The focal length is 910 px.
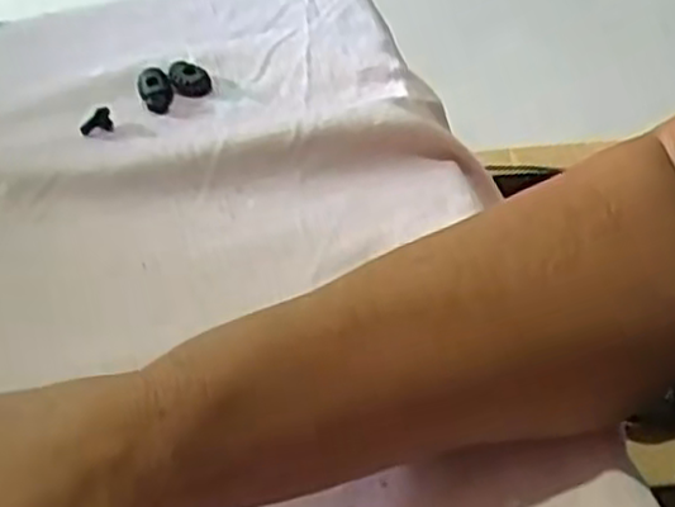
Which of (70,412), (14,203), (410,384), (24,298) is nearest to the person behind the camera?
(70,412)

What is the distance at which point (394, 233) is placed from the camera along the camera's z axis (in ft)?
1.319

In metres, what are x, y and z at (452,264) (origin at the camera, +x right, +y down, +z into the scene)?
(0.037, 0.003, 0.291)

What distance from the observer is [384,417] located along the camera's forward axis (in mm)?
274

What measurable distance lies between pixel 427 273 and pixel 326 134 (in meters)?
0.154

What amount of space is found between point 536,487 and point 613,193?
0.104 m

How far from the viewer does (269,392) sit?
0.257 metres

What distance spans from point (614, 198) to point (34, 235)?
0.254 meters

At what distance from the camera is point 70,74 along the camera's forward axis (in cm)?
50.2

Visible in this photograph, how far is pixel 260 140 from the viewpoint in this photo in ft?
1.415

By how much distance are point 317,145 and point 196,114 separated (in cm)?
7.6

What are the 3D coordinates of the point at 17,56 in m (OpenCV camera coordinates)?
(-0.179, -0.110, 0.517)

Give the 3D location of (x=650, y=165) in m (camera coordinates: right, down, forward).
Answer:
(0.110, -0.031, 0.319)

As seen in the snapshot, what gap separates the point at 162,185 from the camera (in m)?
0.425

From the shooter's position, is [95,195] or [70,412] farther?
[95,195]

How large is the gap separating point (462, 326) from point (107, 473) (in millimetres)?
112

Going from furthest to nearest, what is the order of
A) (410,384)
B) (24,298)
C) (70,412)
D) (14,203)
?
(14,203)
(24,298)
(410,384)
(70,412)

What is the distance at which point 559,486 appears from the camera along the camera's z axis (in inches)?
12.25

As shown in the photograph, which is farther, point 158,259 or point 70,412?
point 158,259

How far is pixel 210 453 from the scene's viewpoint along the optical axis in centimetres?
24.8

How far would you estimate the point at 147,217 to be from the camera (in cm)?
41.6

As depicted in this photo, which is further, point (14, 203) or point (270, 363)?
point (14, 203)

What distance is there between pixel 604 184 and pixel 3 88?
1.096 ft
